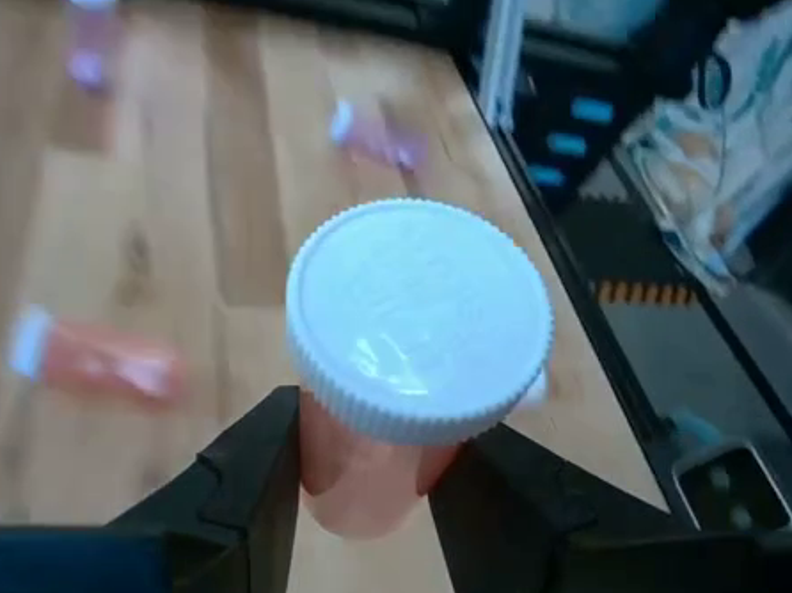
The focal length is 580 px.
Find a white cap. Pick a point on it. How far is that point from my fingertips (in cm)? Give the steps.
Where the fingertips would meet: pixel (371, 416), depth ≈ 11.0 cm
White cap: pixel (418, 304), depth ≈ 6.2 cm
Forward = object depth - fingertip depth = 6.2 - 11.0 = -4.8 cm
Right of the fingertips ≈ 0.1 cm
Down from the fingertips ≈ -2.0 cm
Straight-line distance = sqrt(forward^2 + right^2 + down^2) = sqrt((-4.8)^2 + 0.1^2 + (-2.0)^2) = 5.2 cm
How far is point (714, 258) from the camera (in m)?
2.085
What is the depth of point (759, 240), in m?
2.073
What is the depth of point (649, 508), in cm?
6.4
